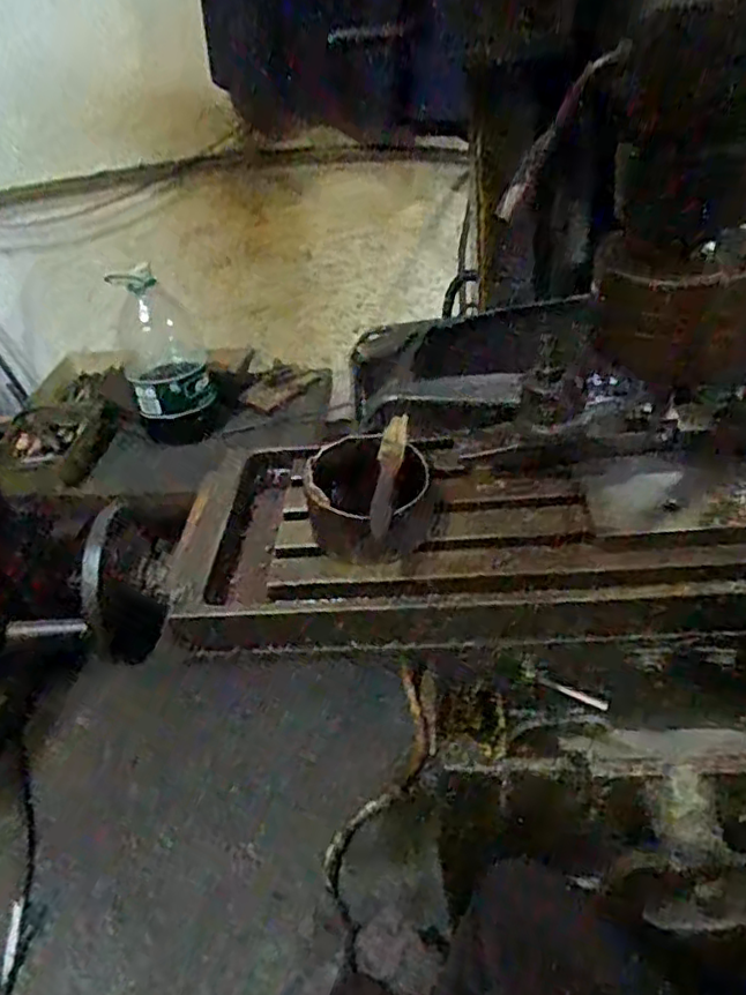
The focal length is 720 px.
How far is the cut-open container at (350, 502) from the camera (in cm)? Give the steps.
Edges: (303, 486), (431, 486)
Physical size ≈ 11.0 cm
Size in pixels = 431 − 303 = 128 px
Depth = focal length × physical size / size in pixels = 720 × 11.0 / 128 = 61.9 cm
